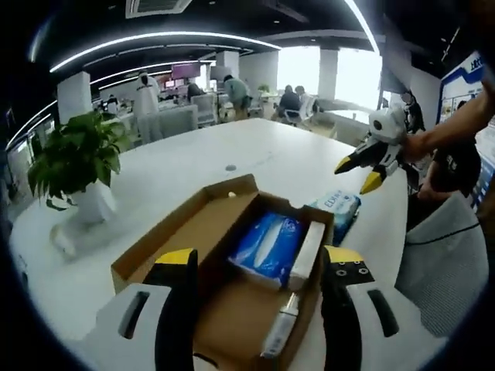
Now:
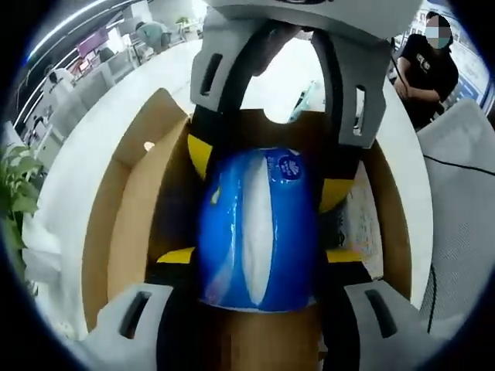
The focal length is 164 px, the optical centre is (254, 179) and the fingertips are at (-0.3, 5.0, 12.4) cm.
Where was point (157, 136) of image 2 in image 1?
[238, 192]
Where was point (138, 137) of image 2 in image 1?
[226, 188]
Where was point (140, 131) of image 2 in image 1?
[230, 185]
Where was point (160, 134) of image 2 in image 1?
[240, 192]
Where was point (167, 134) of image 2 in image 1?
[244, 193]
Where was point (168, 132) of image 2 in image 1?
[244, 193]
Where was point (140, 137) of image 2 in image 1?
[228, 188]
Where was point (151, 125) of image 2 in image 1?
[237, 186]
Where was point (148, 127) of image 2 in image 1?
[235, 186]
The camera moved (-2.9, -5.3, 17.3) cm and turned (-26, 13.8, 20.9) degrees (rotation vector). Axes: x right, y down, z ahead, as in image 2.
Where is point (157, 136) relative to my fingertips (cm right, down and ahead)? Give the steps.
Match in image 1: (238, 192)
Lens distortion: too large to triangulate
Depth ≈ 14.6 cm
Right of the camera ≈ -10.2 cm
Down from the camera ≈ -4.5 cm
From the fingertips = (right, down, depth) - fingertips = (-10.2, -4.5, 14.6) - (-0.3, 5.0, 12.4) = (-9.9, -9.5, 2.2) cm
Between the fingers? no
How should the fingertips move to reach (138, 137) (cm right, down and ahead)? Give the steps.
Match in image 1: (226, 188)
Lens distortion: too large to triangulate
Depth ≈ 14.9 cm
Right of the camera ≈ -13.3 cm
Down from the camera ≈ -4.7 cm
From the fingertips = (right, down, depth) - fingertips = (-13.3, -4.7, 14.9) - (-0.3, 5.0, 12.4) = (-13.0, -9.7, 2.5) cm
Between the fingers? no
